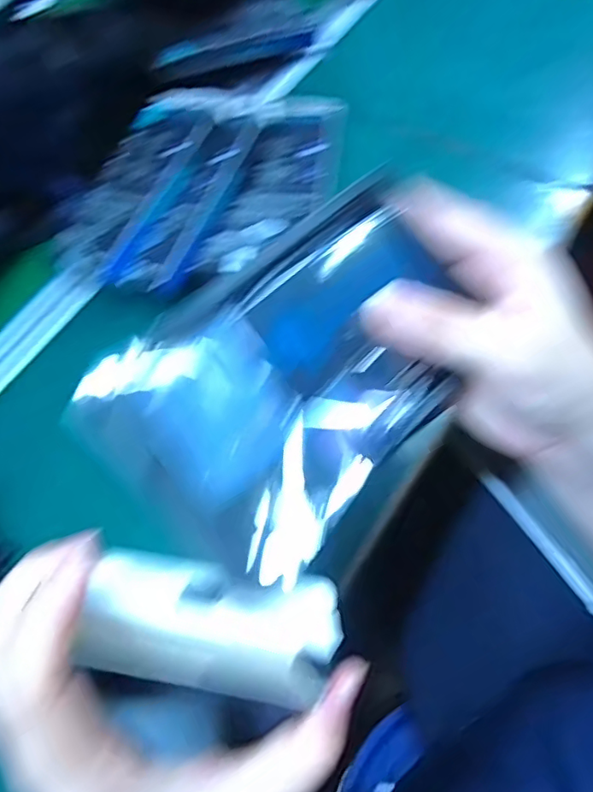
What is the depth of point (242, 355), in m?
0.208
